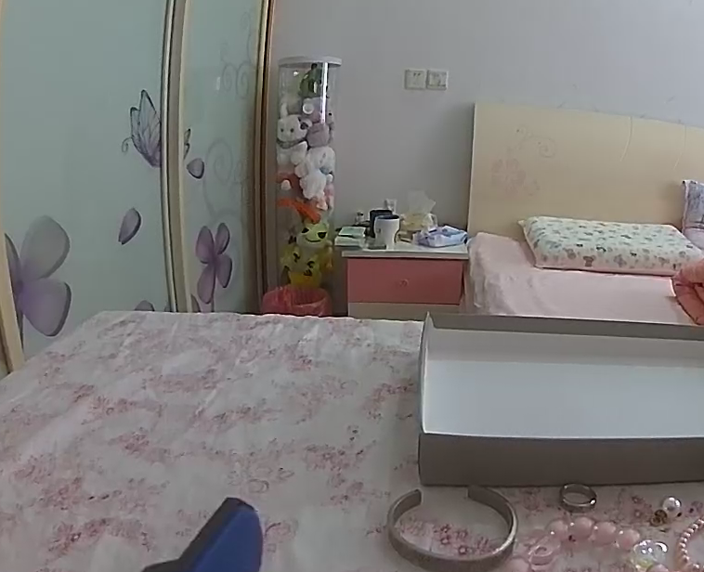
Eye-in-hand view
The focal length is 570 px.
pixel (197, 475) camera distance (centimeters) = 33
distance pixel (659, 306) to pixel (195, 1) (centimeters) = 170
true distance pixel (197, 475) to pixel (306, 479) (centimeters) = 7
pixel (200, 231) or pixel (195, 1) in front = pixel (195, 1)
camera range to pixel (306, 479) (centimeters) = 32
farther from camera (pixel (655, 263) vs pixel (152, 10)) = pixel (655, 263)
